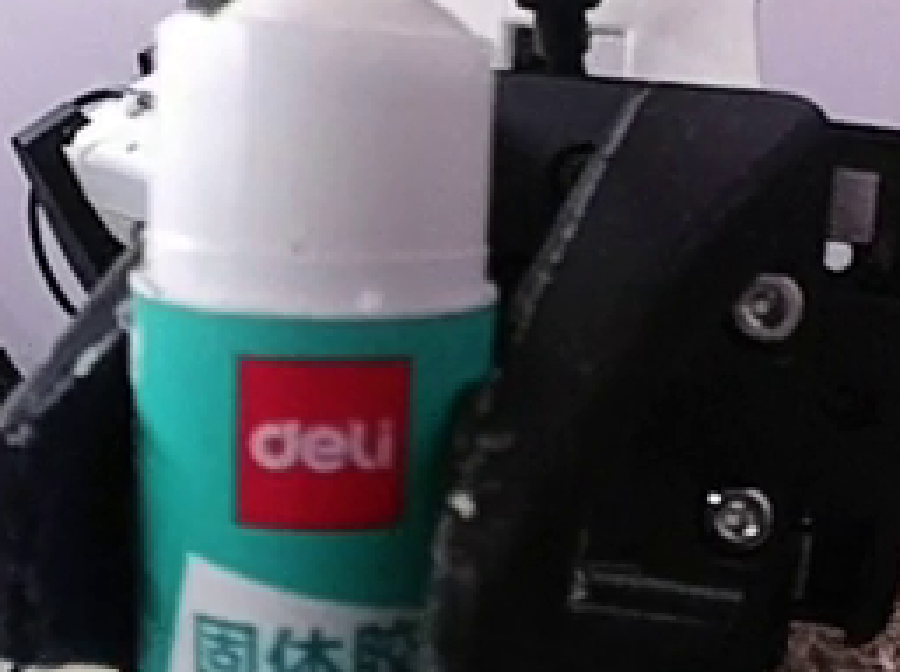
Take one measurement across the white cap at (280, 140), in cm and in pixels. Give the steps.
Actual size ≈ 2.1 cm
Endpoints: (155, 140), (492, 140)
Size in pixels = 492 - 155 = 337 px
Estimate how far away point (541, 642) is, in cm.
7.1
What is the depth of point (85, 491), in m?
0.075
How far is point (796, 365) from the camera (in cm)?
11.8
